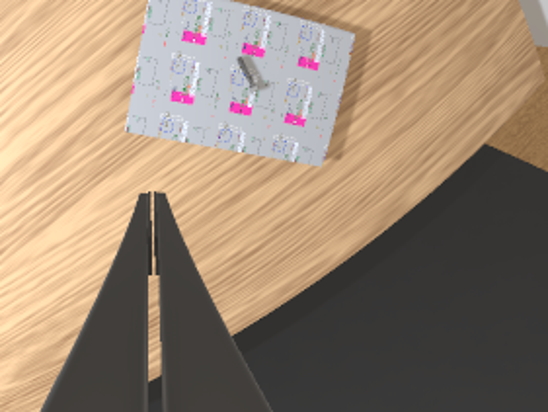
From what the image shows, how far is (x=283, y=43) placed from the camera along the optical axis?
418mm

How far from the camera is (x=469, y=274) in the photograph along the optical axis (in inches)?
27.63

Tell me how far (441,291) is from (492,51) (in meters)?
0.40

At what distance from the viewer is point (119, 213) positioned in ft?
1.51

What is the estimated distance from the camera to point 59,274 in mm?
472

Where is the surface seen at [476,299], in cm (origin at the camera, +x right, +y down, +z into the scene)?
(34.6, 16.1, 65.5)

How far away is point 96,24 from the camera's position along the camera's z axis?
14.63 inches

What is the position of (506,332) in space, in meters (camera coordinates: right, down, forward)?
(0.366, 0.199, 0.578)

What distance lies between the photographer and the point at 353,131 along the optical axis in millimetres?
500

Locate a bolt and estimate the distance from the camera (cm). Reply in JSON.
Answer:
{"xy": [248, 75], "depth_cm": 41.5}

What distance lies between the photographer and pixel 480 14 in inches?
19.33

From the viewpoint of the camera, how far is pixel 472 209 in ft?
2.63
